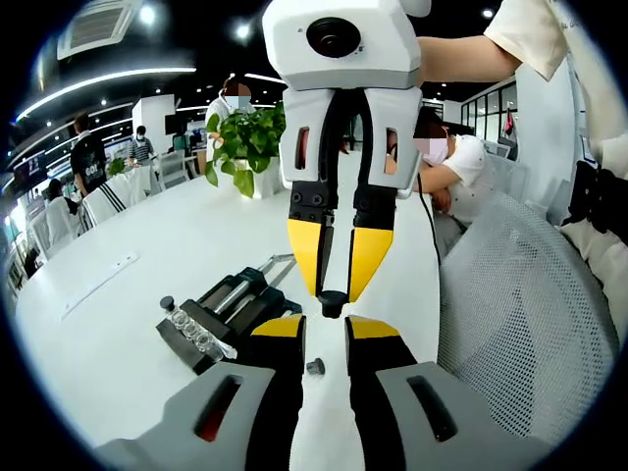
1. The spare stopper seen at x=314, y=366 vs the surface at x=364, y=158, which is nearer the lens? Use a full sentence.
Comparing how far the spare stopper seen at x=314, y=366 and the surface at x=364, y=158 are from the camera, the nearer is the surface at x=364, y=158.
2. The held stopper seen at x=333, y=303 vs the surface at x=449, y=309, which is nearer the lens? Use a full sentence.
Comparing how far the held stopper seen at x=333, y=303 and the surface at x=449, y=309 are from the camera, the nearer is the held stopper seen at x=333, y=303.
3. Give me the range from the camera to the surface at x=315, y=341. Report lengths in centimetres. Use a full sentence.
The range from the camera to the surface at x=315, y=341 is 21.0 cm.
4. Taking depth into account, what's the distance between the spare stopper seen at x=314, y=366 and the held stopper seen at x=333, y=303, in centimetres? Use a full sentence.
The spare stopper seen at x=314, y=366 and the held stopper seen at x=333, y=303 sit about 10.6 cm from each other.
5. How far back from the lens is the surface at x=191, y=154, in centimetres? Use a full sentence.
The range from the camera to the surface at x=191, y=154 is 290.6 cm.
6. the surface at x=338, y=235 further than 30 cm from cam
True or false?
true
